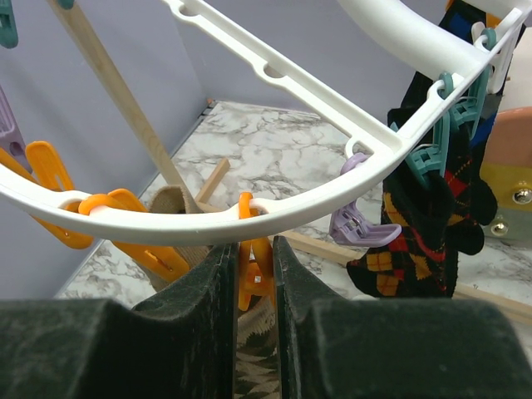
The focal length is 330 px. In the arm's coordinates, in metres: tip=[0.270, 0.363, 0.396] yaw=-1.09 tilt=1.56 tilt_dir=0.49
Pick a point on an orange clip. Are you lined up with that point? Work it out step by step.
Orange clip: at (255, 278)
Where the gripper would land, going straight down: (255, 244)
Gap right in the picture: about -0.002 m
Gap up in the picture: about -0.012 m
Picture right, in the arm's axes = (cos(yaw), sin(yaw)) = (cos(-1.09), sin(-1.09)) = (0.462, -0.887)
Picture up, in the arm's axes = (-sin(yaw), cos(yaw)) = (0.887, 0.462)
Move = gap right * picture right + gap up * picture up = -0.002 * (0.462, -0.887) + (-0.012) * (0.887, 0.462) = (-0.012, -0.004) m
Target = tip + move = (0.270, 0.363) + (-0.012, -0.004) = (0.258, 0.359) m
Length of the move = sqrt((-0.012)^2 + (-0.004)^2) = 0.013 m
Lined up (within 0.02 m)? 0.013 < 0.02, so yes
